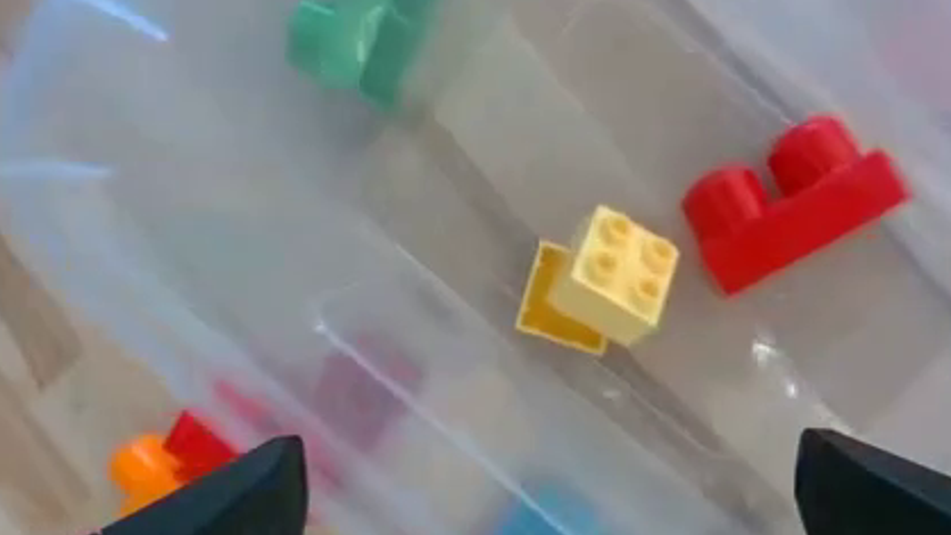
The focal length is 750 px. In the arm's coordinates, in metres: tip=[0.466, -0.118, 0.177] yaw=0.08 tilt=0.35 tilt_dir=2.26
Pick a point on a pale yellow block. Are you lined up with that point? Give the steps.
Pale yellow block: at (610, 287)
Where the gripper would land: (623, 366)
Error right in the picture ~ -0.002 m
Error up in the picture ~ 0.029 m
Picture right, in the arm's axes = (cos(yaw), sin(yaw)) = (cos(0.08), sin(0.08)) = (0.997, 0.080)
Picture up, in the arm's axes = (-sin(yaw), cos(yaw)) = (-0.080, 0.997)
Move = error right * picture right + error up * picture up = -0.002 * (0.997, 0.080) + 0.029 * (-0.080, 0.997) = (-0.004, 0.029) m
Goal = tip + move = (0.466, -0.118) + (-0.004, 0.029) = (0.462, -0.089) m
Distance to move = sqrt((-0.004)**2 + 0.029**2) = 0.029 m
Lined up (within 0.02 m)? 0.029 >= 0.02, so no
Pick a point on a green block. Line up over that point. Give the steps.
Green block: at (358, 33)
Where the gripper would land: (623, 366)
Error right in the picture ~ -0.089 m
Error up in the picture ~ 0.116 m
Picture right, in the arm's axes = (cos(yaw), sin(yaw)) = (cos(0.08), sin(0.08)) = (0.997, 0.080)
Picture up, in the arm's axes = (-sin(yaw), cos(yaw)) = (-0.080, 0.997)
Move = error right * picture right + error up * picture up = -0.089 * (0.997, 0.080) + 0.116 * (-0.080, 0.997) = (-0.098, 0.109) m
Goal = tip + move = (0.466, -0.118) + (-0.098, 0.109) = (0.368, -0.009) m
Distance to move = sqrt((-0.098)**2 + 0.109**2) = 0.147 m
Lined up to begin with (within 0.02 m)? 0.147 >= 0.02, so no
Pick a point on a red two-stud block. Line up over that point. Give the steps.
Red two-stud block: at (845, 185)
Where the gripper would land: (623, 366)
Error right in the picture ~ 0.069 m
Error up in the picture ~ 0.061 m
Picture right, in the arm's axes = (cos(yaw), sin(yaw)) = (cos(0.08), sin(0.08)) = (0.997, 0.080)
Picture up, in the arm's axes = (-sin(yaw), cos(yaw)) = (-0.080, 0.997)
Move = error right * picture right + error up * picture up = 0.069 * (0.997, 0.080) + 0.061 * (-0.080, 0.997) = (0.064, 0.066) m
Goal = tip + move = (0.466, -0.118) + (0.064, 0.066) = (0.530, -0.052) m
Distance to move = sqrt(0.064**2 + 0.066**2) = 0.092 m
Lined up to begin with (within 0.02 m)? 0.092 >= 0.02, so no
